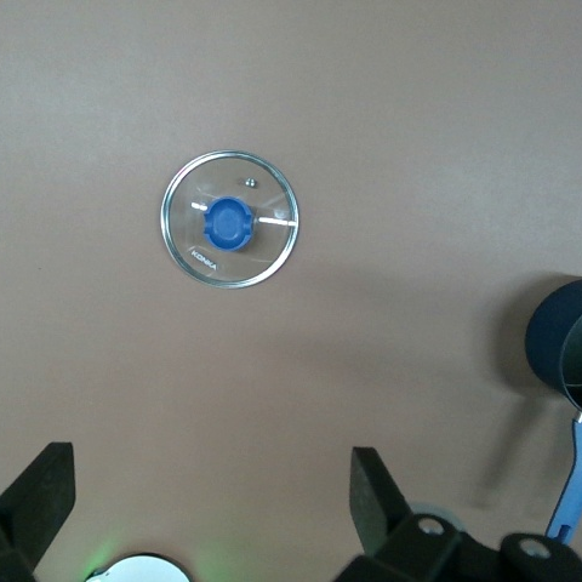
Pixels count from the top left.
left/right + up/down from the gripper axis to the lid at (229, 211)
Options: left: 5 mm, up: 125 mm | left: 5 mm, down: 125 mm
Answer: left: 5 mm, up: 125 mm
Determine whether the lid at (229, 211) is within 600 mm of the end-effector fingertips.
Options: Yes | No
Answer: Yes
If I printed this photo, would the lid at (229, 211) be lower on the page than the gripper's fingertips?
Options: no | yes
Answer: no
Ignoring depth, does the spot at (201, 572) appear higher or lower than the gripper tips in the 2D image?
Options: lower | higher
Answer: lower
